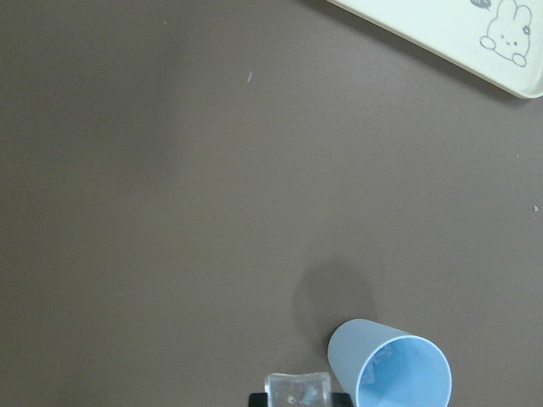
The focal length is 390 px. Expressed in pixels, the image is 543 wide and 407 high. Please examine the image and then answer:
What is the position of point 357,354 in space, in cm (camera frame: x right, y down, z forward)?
(6.3, 11.0, 29.0)

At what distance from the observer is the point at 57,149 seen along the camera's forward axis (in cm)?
30.2

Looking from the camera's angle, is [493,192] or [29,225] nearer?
[29,225]

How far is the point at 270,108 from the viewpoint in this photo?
34.2cm

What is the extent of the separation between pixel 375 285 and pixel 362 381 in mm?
85

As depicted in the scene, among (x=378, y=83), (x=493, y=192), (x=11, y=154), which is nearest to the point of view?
(x=11, y=154)

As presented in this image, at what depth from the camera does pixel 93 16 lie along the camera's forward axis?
1.011ft

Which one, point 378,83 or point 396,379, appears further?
point 378,83

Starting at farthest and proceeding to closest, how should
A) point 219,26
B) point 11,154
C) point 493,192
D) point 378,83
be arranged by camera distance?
point 493,192 > point 378,83 > point 219,26 > point 11,154

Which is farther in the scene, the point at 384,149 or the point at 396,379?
the point at 384,149

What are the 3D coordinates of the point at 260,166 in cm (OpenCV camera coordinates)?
(-0.9, -3.4, 34.0)

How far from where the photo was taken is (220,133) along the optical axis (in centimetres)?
33.2

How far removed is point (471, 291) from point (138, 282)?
31.4cm

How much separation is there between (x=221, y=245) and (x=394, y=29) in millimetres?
251

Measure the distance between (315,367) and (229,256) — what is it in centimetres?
12.7

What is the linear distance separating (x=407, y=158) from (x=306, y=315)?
0.569 feet

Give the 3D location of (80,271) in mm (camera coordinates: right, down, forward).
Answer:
(-149, 51, 306)

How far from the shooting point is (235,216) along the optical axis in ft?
1.10

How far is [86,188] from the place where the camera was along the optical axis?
1.007ft

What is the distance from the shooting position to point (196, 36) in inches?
12.88

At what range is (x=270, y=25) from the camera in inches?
13.47

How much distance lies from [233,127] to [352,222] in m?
0.14

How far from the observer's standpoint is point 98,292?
1.013 ft
